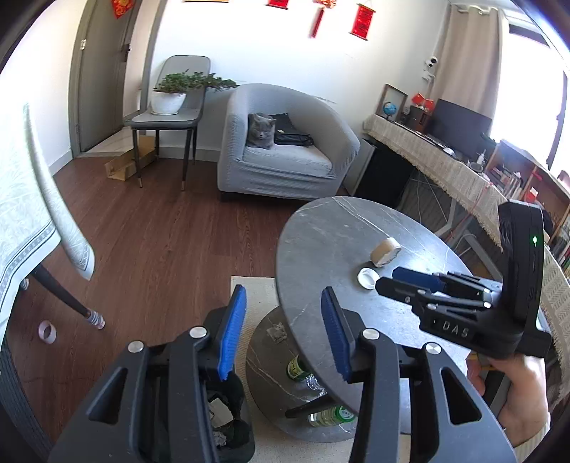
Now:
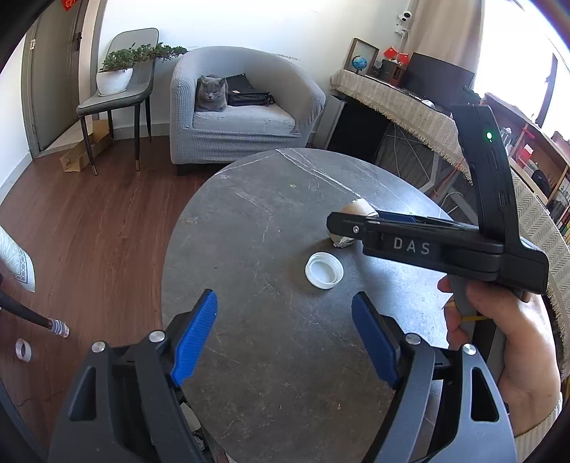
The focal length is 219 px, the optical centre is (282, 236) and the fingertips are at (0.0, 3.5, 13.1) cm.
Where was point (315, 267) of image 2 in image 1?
[363, 276]
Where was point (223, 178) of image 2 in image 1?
[302, 215]
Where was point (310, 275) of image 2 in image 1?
[361, 279]
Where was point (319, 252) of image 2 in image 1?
[365, 268]
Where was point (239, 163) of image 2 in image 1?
[309, 205]
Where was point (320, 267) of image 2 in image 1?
[366, 276]
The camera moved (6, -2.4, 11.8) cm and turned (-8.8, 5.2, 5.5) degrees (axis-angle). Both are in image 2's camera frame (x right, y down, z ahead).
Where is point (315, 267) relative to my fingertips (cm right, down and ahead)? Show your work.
In image 1: (363, 276)
Lens distortion: too large to triangulate
Depth by eye ≈ 17.9 cm
Right of the camera = (x − centre x) × depth / focal length = (315 − 282) × 17.9 / 219 = 2.7 cm
Down from the camera = (y − centre y) × depth / focal length = (267 − 236) × 17.9 / 219 = 2.5 cm
Offset = (right, down, depth) − fingertips = (2.7, 2.5, 17.9) − (0.0, 3.5, 13.1) = (2.7, -1.0, 4.8) cm
Between the fingers? no
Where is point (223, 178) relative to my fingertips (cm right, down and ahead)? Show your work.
In image 1: (302, 215)
Lens distortion: small
With the camera's turn undone = (302, 215) rotated by (8.8, -5.2, -5.5) degrees = (279, 180)
Disparity in x = 279 − 223 = 56 px
Pixels from centre = 279 − 282 = -3 px
Depth = (focal length × move right − pixels from centre × move ahead) / disparity = (219 × 6 − (-3) × 11.8) / 56 = (1314 − (-35.4)) / 56 = 1349.4 / 56 = 24.1 cm
Right of the camera ≈ -6.8 cm
Down from the camera ≈ -6.6 cm
Offset = (right, down, depth) − fingertips = (-6.8, -6.6, 24.1) − (0.0, 3.5, 13.1) = (-6.8, -10.1, 11.0) cm
Between the fingers? no
